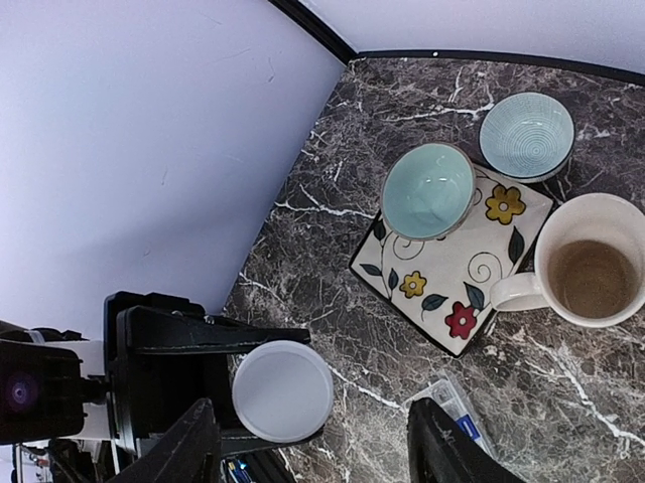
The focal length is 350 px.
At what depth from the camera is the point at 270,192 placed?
0.730 meters

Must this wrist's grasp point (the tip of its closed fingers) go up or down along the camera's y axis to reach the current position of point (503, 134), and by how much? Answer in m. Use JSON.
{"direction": "up", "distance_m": 0.178}

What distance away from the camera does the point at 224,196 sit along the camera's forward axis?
67.4cm

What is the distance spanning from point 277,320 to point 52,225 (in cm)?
44.2

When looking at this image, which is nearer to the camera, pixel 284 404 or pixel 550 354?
pixel 284 404

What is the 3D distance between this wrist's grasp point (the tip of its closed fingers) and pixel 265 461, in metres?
0.514

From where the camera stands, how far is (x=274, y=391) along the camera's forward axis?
91 millimetres

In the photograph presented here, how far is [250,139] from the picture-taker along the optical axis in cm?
66.1

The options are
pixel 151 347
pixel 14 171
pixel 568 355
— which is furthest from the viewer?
pixel 14 171

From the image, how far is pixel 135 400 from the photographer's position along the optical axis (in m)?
0.128

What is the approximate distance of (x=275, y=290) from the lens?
1.985 feet

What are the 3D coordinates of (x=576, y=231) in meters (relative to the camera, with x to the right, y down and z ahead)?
(0.216, -0.009, 0.226)

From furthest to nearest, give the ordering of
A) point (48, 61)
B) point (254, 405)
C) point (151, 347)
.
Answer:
point (48, 61)
point (151, 347)
point (254, 405)

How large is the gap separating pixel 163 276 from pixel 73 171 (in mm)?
277

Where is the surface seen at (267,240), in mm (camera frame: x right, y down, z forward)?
(-88, -3, 667)

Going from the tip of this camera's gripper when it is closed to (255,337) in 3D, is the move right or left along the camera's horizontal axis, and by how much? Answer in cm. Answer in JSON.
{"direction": "left", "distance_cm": 2.3}

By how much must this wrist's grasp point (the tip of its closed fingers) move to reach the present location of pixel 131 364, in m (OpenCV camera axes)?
(-0.082, 0.003, 0.040)

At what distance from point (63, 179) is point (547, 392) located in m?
0.746

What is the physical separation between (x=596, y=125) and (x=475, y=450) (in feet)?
1.381

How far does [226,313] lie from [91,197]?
356 millimetres

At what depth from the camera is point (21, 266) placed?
18.71 inches

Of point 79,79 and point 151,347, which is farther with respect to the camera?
point 79,79

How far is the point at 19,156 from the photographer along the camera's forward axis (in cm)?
42.0

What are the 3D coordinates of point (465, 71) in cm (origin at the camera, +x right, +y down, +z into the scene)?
(23.3, -26.1, 45.1)

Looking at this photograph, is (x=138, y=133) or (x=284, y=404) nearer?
(x=284, y=404)

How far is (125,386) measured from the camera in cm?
13.0

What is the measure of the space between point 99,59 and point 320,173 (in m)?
0.446
